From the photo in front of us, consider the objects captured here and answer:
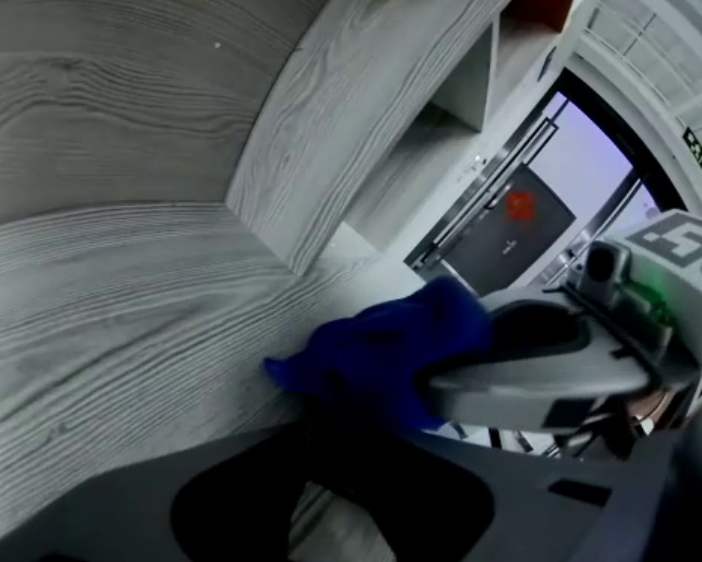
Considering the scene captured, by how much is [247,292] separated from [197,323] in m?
0.046

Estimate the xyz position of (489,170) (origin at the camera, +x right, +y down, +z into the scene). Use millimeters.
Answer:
(1138, -939, 1707)

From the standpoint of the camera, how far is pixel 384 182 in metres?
0.409

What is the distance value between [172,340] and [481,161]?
6.371 ft

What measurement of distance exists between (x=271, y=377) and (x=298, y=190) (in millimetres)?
151

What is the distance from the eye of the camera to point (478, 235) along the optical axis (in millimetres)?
2672

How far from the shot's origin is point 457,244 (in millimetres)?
2802

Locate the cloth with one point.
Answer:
[376, 350]

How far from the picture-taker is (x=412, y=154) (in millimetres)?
378

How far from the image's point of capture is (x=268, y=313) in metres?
0.146

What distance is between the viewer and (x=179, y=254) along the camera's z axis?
13.6 centimetres

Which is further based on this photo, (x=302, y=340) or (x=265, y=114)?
(x=265, y=114)

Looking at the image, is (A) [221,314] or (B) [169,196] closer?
(A) [221,314]

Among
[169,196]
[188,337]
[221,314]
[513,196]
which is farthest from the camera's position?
[513,196]

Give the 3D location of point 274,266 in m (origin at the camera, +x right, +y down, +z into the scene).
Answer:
(-0.067, -0.014, 0.193)

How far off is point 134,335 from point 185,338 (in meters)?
0.026

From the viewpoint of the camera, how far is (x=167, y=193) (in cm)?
16.7

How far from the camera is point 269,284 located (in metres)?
0.170
